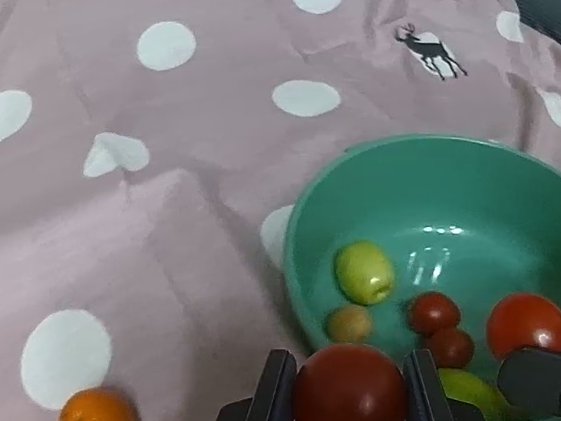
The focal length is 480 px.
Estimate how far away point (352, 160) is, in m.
0.294
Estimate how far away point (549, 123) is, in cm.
51.0
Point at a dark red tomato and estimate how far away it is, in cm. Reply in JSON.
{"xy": [348, 408], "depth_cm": 10.4}
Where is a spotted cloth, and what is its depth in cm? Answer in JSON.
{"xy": [69, 136], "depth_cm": 39.4}
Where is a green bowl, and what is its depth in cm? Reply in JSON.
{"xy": [469, 219], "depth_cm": 34.3}
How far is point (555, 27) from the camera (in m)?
0.631
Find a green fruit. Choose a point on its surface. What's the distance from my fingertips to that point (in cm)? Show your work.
Where the fingertips would meet: pixel (349, 363), depth ~ 13.1 cm
Green fruit: pixel (362, 268), depth ~ 29.3 cm
Forward = object depth - fingertip depth = 29.3 - 13.1 = 16.2 cm
Right of the fingertips ~ 0.7 cm
Down from the fingertips ~ -1.7 cm
Total distance = sqrt(forward**2 + right**2 + down**2) = sqrt(16.2**2 + 0.7**2 + (-1.7)**2) = 16.3 cm
